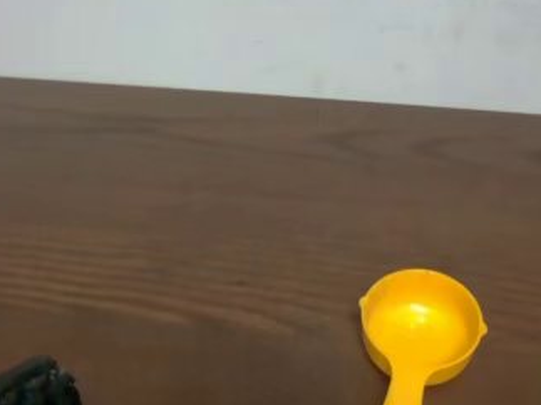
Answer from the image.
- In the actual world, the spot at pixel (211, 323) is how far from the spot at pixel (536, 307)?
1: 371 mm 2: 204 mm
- 2
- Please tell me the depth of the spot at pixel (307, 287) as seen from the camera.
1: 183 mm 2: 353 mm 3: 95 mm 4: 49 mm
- 2
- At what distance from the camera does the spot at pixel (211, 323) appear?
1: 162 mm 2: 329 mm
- 2
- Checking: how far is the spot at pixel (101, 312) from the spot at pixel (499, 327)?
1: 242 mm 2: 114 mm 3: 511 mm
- 1
